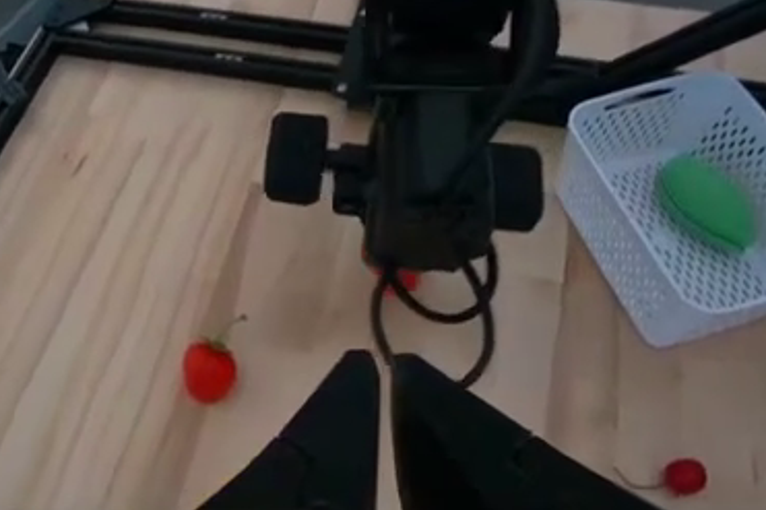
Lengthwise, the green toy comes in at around 8.8cm.
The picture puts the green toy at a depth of 53.5cm.
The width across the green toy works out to 5.3cm.
